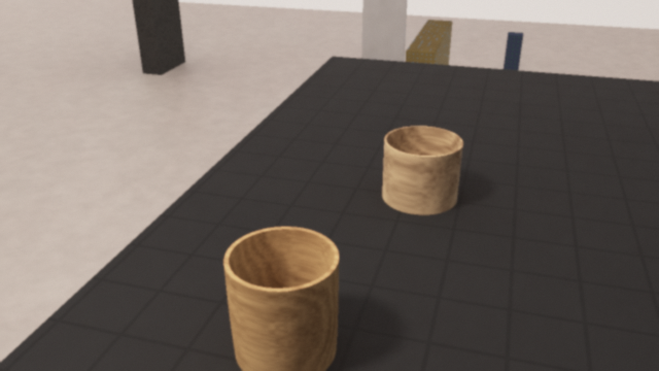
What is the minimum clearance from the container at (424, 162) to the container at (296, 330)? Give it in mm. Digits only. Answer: 118
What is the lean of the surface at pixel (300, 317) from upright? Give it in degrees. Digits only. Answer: 0
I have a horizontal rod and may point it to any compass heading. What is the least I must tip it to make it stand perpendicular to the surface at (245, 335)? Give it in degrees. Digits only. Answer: 1
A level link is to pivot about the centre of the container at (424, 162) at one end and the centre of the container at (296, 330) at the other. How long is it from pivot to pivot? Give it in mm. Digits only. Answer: 168
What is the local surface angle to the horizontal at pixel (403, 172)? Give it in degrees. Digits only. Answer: 90
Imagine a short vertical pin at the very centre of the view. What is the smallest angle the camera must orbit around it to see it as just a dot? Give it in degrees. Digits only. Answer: 63
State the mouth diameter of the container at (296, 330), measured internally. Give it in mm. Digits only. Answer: 45
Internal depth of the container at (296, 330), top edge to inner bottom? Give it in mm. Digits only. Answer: 48
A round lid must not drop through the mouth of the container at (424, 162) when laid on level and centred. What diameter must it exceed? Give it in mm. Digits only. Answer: 48
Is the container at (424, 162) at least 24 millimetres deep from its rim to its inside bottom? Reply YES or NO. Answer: YES
